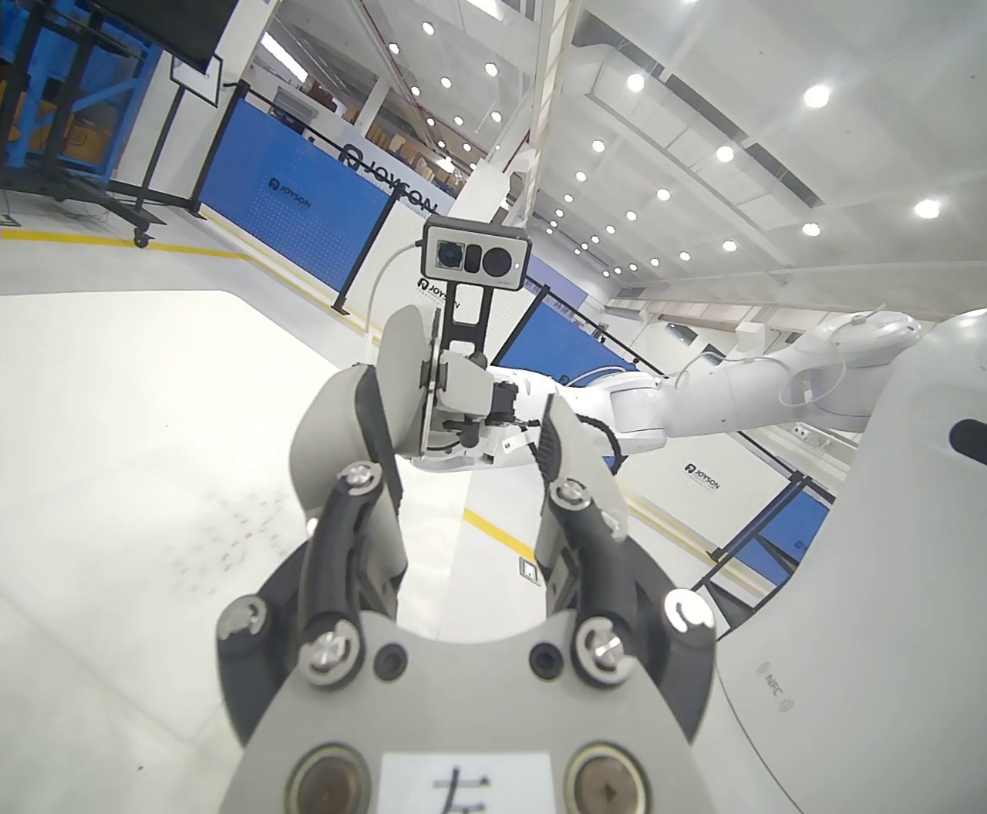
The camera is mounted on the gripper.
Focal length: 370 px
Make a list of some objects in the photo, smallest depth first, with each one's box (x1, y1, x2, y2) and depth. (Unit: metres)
1. blue partition panel: [201, 101, 388, 291]; 2.862 m
2. white partition panel: [347, 207, 534, 358]; 3.003 m
3. blue partition panel: [500, 302, 636, 381]; 3.085 m
4. blue partition panel: [736, 492, 828, 585]; 3.156 m
5. white partition panel: [618, 434, 787, 547]; 3.463 m

